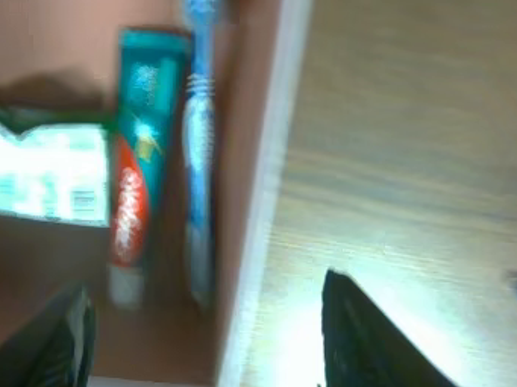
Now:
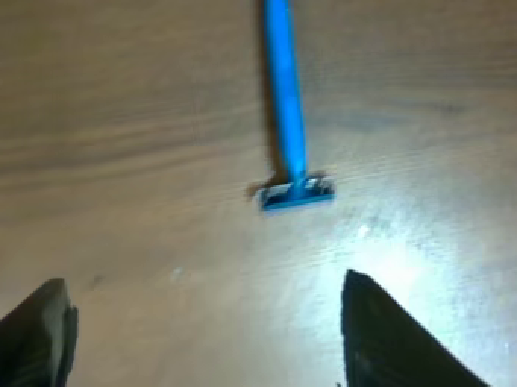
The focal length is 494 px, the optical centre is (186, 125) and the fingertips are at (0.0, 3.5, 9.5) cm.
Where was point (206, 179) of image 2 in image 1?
[476, 251]
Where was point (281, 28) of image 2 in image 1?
out of view
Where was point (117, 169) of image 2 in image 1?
[409, 215]
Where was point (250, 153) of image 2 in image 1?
out of view
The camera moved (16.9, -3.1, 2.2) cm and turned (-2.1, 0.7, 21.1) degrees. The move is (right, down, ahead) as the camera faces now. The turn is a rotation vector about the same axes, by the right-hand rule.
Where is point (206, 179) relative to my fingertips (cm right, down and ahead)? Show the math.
Match in image 1: (476, 251)
Lens distortion: small
Without the rotation = (476, 251) rotated by (2.1, -0.7, -21.1) degrees = (489, 121)
Shift in x = 489 − 206 = 283 px
Pixels from centre = 489 − 186 = 303 px
Depth = (focal length × move right − pixels from centre × move ahead) ÷ shift = (494 × 16.9 − 303 × 2.2) ÷ 283 = (8348.6 − 666.6) ÷ 283 = 7682 ÷ 283 = 27.1 cm
Right of the camera = (x − centre x) × depth ÷ focal length = (206 − 186) × 27.1 ÷ 494 = 1.1 cm
Down from the camera = (y − centre y) × depth ÷ focal length = (179 − 125) × 27.1 ÷ 494 = 3.0 cm
Offset = (right, down, depth) − fingertips = (1.1, 3.0, 27.1) − (0.0, 3.5, 9.5) = (1.1, -0.5, 17.6) cm
Between the fingers? no
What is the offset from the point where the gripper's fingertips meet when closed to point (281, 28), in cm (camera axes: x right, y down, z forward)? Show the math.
Match in image 1: out of view, so can't triangulate
Estimated depth ≈ 24.4 cm
Right of the camera = (x − centre x) × depth ÷ focal length = (281 − 186) × 24.4 ÷ 494 = 4.7 cm
Down from the camera = (y − centre y) × depth ÷ focal length = (28 − 125) × 24.4 ÷ 494 = -4.8 cm
Offset = (right, down, depth) − fingertips = (4.7, -4.8, 24.4) − (0.0, 3.5, 9.5) = (4.7, -8.3, 14.9) cm
Between the fingers? no
